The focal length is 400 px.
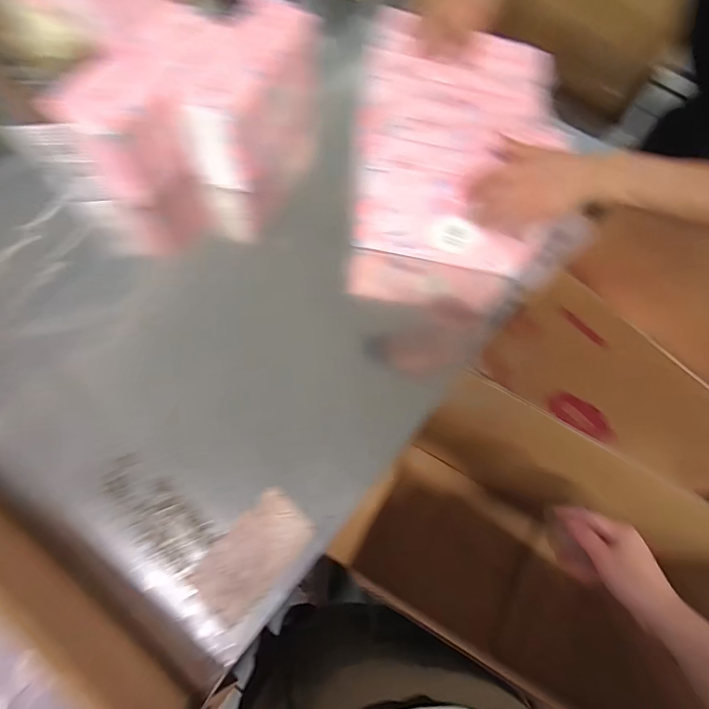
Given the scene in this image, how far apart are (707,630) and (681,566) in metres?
0.277

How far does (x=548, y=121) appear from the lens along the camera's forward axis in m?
0.577

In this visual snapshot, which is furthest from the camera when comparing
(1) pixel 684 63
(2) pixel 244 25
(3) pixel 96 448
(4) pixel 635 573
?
(1) pixel 684 63

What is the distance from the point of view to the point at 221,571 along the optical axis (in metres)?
0.433

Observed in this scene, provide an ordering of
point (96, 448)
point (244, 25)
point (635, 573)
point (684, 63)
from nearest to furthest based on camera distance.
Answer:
point (635, 573)
point (96, 448)
point (244, 25)
point (684, 63)

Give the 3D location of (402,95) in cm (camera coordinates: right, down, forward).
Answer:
(6.8, -36.0, 56.4)

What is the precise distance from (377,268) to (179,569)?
54.1 cm

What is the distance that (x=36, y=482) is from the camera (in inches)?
18.48

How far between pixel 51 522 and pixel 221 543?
0.189m

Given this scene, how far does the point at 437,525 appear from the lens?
2.510 feet

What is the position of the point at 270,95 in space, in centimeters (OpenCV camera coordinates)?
(-11.8, -36.8, 58.3)

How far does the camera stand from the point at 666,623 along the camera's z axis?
1.149 feet

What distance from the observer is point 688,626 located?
34.0 centimetres

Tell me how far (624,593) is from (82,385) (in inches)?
26.04

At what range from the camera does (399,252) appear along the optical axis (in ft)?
1.992

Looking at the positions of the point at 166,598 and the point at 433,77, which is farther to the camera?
the point at 433,77

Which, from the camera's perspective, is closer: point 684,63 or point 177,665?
point 177,665

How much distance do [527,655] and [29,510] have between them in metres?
0.745

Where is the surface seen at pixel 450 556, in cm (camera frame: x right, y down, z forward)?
(18.5, 38.6, 75.3)

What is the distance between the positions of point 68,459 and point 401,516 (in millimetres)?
544

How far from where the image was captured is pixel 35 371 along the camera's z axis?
1.693 feet

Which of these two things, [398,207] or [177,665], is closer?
[177,665]

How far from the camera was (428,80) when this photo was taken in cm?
57.5
